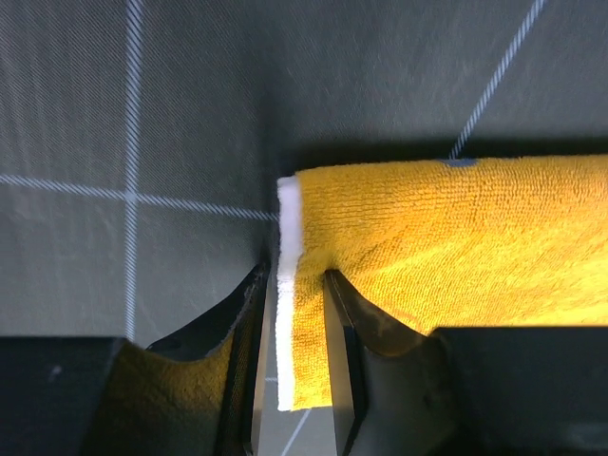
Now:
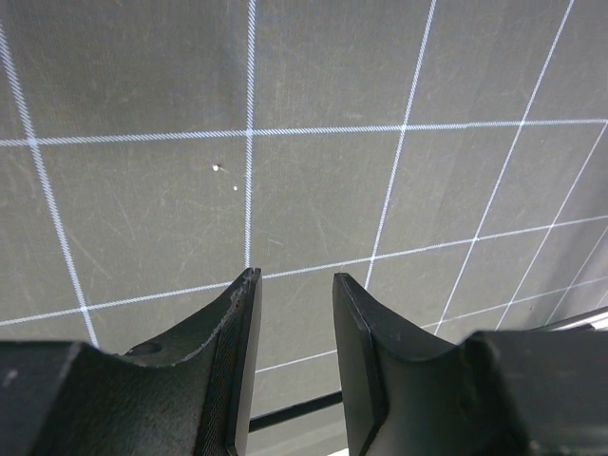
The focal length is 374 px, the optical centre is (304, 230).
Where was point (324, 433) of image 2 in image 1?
out of view
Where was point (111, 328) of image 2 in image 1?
hidden
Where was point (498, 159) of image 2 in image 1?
out of view
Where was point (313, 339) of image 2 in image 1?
hidden
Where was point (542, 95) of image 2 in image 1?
out of view
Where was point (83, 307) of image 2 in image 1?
hidden
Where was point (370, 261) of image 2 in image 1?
hidden
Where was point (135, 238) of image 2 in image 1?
hidden
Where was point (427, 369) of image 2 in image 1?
on the gripper
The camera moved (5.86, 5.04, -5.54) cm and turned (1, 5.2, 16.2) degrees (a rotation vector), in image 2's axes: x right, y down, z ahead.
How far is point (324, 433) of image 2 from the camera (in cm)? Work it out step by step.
Same point in image 1: out of view, so can't triangulate
Depth by eye ≈ 43.4 cm
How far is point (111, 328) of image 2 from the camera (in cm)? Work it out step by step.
Same point in image 1: hidden, so can't triangulate
Depth by eye ≈ 24.7 cm
